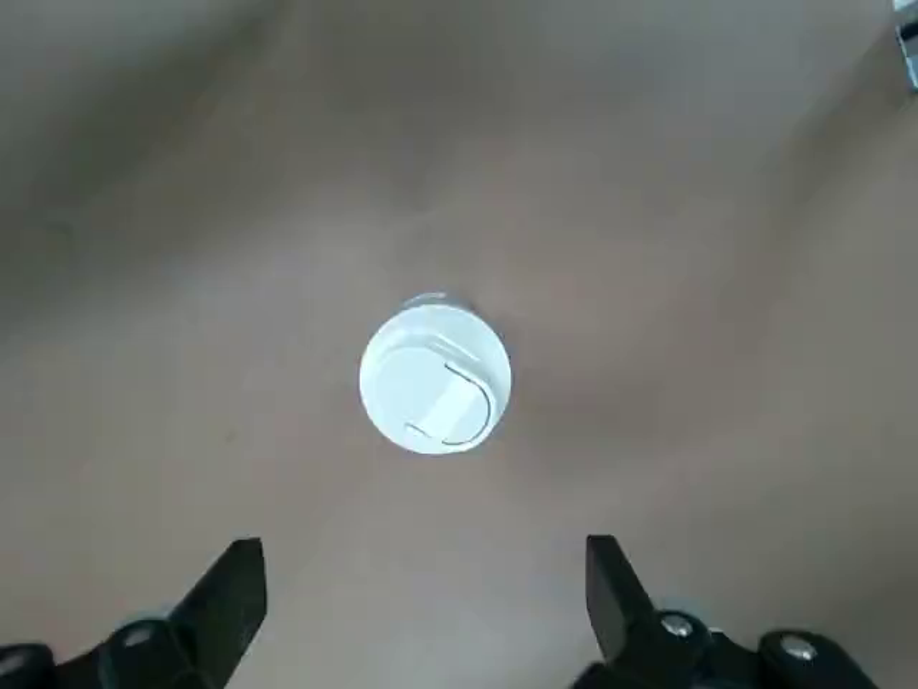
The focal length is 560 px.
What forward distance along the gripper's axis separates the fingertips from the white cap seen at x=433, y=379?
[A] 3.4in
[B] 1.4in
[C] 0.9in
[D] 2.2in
[B]

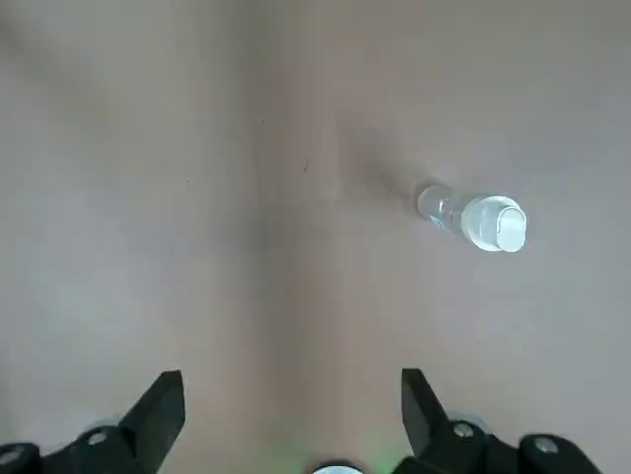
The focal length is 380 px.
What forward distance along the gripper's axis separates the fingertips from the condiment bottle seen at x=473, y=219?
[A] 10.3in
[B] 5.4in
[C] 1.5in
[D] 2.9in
[A]

